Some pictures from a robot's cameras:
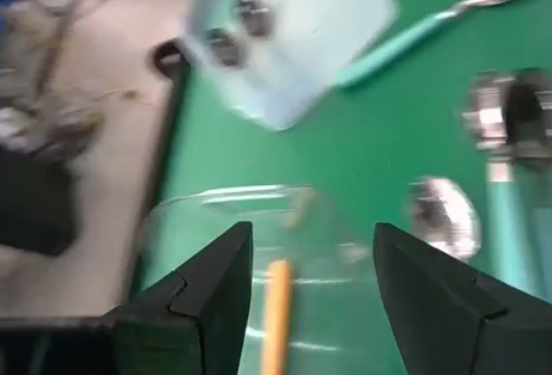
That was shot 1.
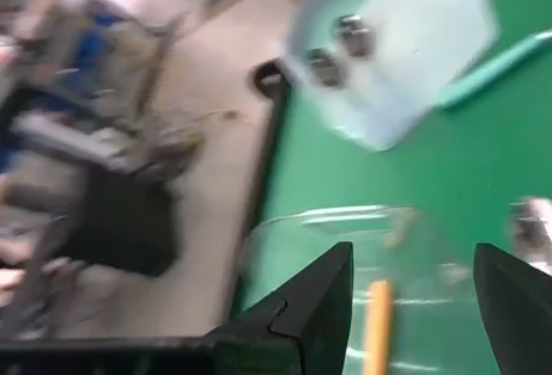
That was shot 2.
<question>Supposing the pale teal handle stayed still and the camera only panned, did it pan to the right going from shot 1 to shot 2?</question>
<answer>No.</answer>
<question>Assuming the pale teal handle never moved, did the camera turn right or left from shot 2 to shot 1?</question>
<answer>Right.</answer>
